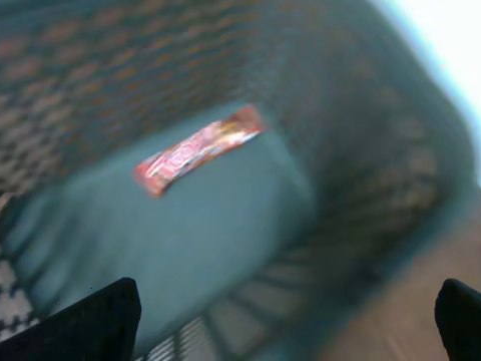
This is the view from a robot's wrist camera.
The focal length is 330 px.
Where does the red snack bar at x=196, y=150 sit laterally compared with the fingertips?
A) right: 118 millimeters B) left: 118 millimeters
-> B) left: 118 millimeters
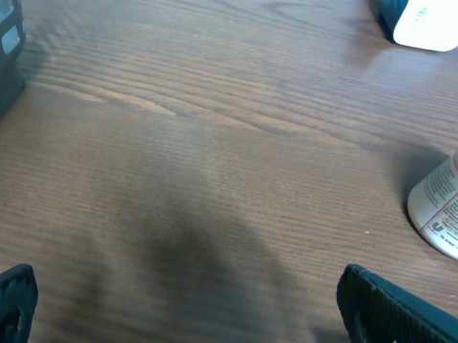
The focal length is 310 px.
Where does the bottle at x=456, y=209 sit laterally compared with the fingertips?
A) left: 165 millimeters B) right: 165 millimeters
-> B) right: 165 millimeters
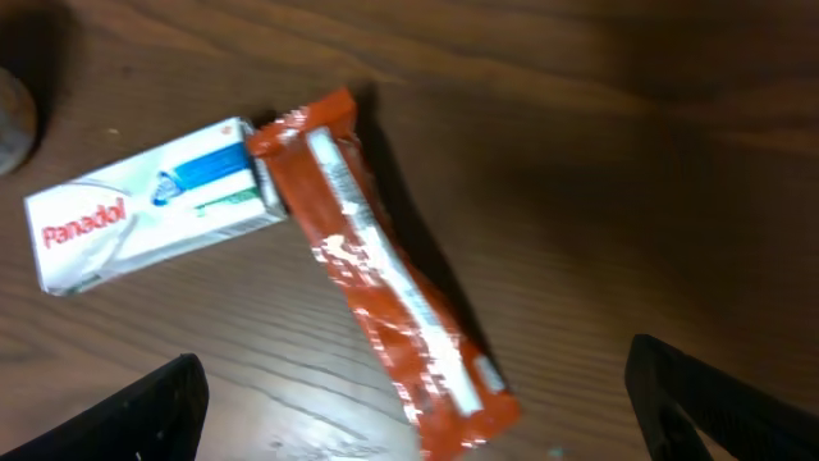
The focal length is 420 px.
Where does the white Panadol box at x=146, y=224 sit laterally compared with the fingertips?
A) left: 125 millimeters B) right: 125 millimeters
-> A) left: 125 millimeters
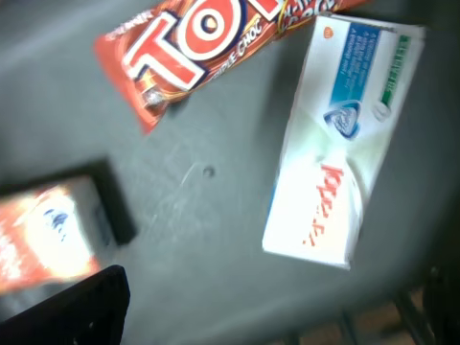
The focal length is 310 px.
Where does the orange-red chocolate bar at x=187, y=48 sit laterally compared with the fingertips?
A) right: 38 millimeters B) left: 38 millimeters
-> B) left: 38 millimeters
